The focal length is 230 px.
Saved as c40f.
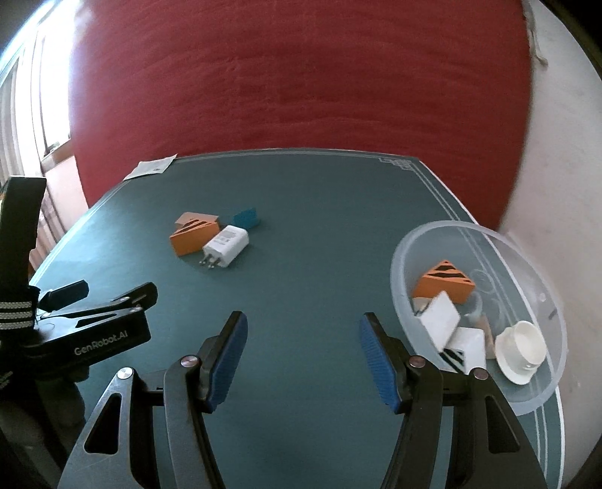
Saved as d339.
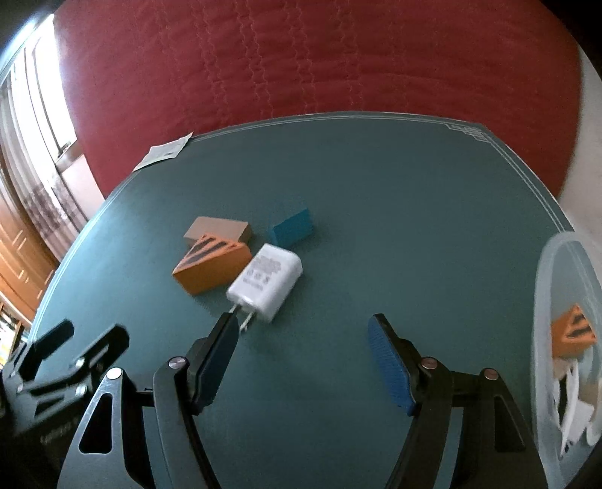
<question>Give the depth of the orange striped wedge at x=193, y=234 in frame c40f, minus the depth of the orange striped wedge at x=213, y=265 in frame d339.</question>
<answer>8.6 centimeters</answer>
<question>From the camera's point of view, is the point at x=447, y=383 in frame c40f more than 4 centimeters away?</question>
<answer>Yes</answer>
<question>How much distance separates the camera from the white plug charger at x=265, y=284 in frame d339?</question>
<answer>13.3 centimeters</answer>
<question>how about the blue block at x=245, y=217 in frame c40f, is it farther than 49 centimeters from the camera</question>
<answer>No</answer>
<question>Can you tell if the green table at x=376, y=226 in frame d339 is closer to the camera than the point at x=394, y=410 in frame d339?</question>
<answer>No</answer>
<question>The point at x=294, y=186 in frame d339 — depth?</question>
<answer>22.9 centimeters</answer>
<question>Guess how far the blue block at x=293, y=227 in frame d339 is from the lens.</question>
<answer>16.6 centimeters</answer>
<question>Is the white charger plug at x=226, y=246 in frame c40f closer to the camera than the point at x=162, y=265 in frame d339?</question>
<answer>No</answer>
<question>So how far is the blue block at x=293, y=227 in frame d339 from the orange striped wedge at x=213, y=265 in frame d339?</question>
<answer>6.3 centimeters</answer>
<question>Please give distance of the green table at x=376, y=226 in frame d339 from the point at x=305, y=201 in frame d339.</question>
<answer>7.1 centimeters</answer>
